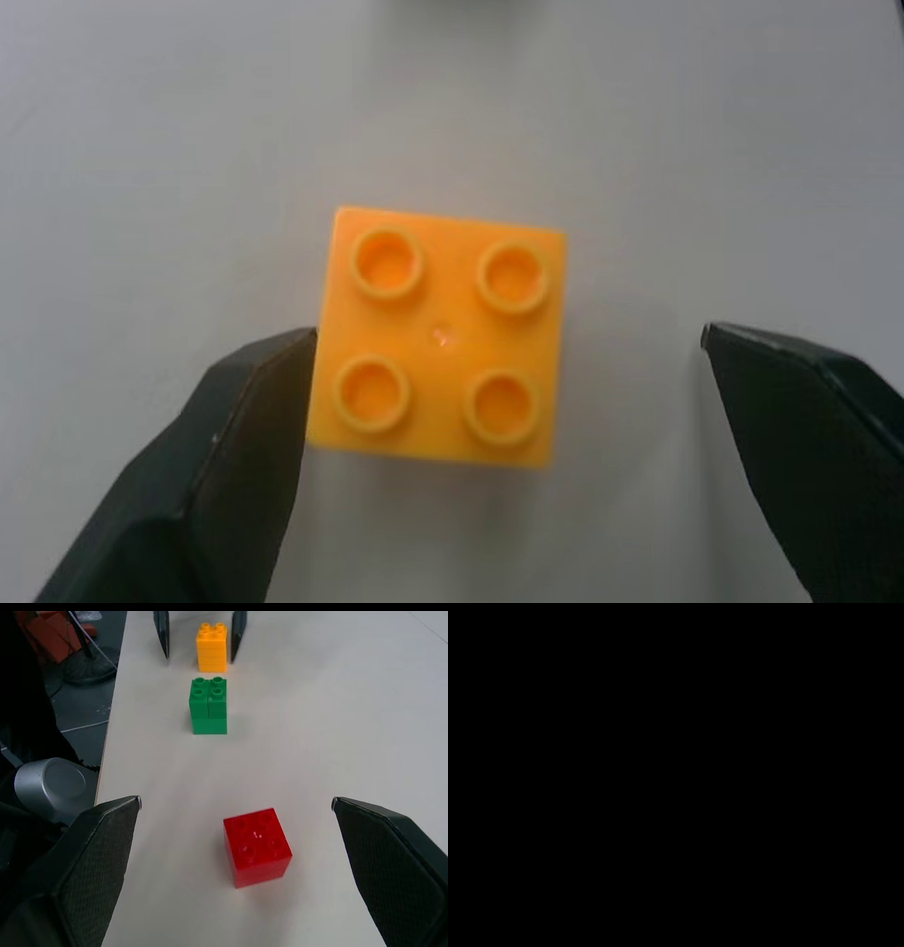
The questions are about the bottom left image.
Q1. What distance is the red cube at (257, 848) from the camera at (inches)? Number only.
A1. 5.8

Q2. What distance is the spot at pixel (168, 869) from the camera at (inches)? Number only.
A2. 7.0

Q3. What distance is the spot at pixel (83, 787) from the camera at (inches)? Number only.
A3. 14.8

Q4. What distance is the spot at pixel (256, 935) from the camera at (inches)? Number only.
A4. 6.1

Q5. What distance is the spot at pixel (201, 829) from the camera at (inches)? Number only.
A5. 7.6

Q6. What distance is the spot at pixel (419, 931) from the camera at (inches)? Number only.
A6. 2.4

